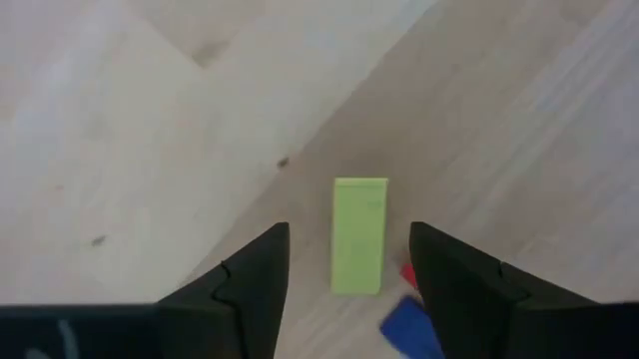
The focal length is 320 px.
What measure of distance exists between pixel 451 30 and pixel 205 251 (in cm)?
13.1

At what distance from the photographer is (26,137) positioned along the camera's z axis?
12.8 centimetres

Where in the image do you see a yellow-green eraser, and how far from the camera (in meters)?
[360, 236], 0.131 meters

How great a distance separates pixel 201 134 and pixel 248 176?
2.5 cm

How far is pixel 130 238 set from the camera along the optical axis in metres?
0.134

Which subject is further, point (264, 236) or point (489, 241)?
point (489, 241)

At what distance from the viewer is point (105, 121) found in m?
0.127

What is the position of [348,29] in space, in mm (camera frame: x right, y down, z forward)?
(10, -58, 121)

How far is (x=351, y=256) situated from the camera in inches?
5.21

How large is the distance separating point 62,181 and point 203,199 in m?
0.058

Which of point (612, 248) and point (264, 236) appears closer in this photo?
point (264, 236)

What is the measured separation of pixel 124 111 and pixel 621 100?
0.194m

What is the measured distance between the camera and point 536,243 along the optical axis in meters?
0.132

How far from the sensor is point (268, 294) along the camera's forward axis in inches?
3.04

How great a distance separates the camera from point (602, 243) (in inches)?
5.18

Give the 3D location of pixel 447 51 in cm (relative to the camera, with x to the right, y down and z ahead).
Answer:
(4.8, -5.0, 12.2)

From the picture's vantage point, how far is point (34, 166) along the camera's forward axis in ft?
0.427
